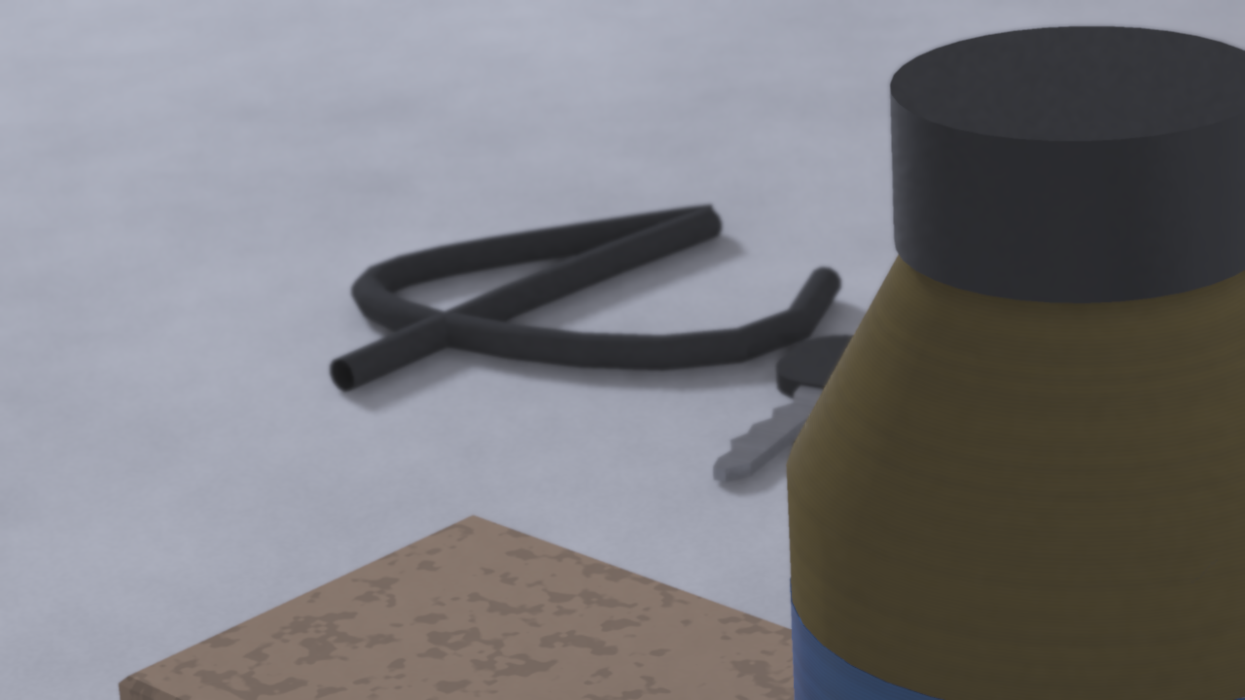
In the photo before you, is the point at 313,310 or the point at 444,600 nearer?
the point at 444,600

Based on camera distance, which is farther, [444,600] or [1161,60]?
[444,600]

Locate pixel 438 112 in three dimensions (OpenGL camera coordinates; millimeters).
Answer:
(-33, 43, -626)

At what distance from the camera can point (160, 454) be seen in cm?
48.6

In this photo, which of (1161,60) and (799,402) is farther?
(799,402)

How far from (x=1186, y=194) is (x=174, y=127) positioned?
1.267ft

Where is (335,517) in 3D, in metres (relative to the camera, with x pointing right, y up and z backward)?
(-0.038, -0.022, -0.462)

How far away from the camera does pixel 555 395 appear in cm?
49.8

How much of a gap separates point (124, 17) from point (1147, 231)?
460 mm

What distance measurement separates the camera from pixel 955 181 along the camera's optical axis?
0.264 metres

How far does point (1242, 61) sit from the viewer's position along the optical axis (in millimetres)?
274

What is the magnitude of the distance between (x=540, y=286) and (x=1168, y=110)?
0.270m

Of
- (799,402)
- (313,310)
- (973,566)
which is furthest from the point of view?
(313,310)

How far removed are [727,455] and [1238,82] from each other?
0.205 meters

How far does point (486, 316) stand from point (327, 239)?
0.180ft

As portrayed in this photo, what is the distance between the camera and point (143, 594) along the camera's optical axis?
1.455 feet

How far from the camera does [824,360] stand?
0.497 m

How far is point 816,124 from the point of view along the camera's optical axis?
1.992 ft

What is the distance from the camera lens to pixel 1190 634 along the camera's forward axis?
26.3cm

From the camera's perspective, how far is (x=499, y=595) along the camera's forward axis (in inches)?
14.33

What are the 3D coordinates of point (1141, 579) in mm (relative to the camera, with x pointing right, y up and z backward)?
(39, -17, -261)

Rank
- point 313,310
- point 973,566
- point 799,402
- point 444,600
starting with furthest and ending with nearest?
point 313,310 > point 799,402 > point 444,600 > point 973,566

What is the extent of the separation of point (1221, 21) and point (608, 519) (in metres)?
0.241
